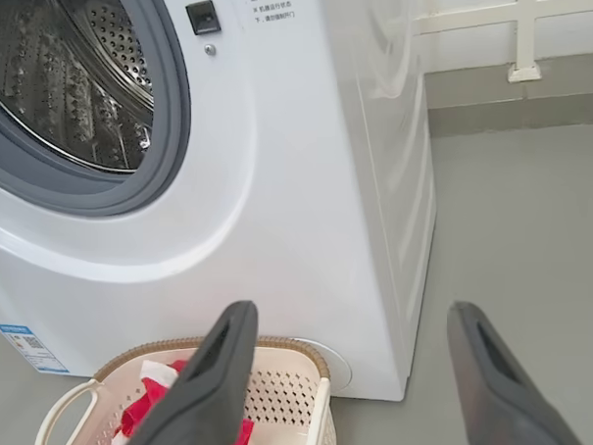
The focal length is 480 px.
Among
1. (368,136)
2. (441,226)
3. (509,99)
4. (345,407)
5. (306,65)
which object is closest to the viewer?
(306,65)

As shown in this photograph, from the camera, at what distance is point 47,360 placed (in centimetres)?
67.1

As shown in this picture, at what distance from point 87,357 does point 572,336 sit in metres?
0.59

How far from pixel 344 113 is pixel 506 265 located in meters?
0.42

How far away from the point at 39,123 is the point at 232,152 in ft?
1.00

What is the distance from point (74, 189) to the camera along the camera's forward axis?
48.7 centimetres

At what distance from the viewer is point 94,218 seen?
48.5 cm

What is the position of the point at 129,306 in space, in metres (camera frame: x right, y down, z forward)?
(-0.177, 0.090, 0.528)

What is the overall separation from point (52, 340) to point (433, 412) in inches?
18.77

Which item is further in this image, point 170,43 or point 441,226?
point 441,226

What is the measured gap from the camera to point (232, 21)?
32.1cm

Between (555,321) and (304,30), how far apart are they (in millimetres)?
454

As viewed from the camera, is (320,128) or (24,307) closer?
(320,128)

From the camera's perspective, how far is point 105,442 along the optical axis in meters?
0.51

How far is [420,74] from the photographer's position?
24.31 inches

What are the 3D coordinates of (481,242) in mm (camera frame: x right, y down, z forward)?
(270, 29, 682)

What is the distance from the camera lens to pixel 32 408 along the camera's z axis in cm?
66.5

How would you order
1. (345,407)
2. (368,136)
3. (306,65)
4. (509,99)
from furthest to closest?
(509,99)
(345,407)
(368,136)
(306,65)

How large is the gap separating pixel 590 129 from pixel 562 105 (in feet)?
0.22

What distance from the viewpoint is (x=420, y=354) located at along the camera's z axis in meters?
0.56

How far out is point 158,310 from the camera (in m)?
0.52

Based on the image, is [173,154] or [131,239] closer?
[173,154]

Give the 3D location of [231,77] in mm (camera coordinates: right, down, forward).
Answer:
(-45, -102, 345)
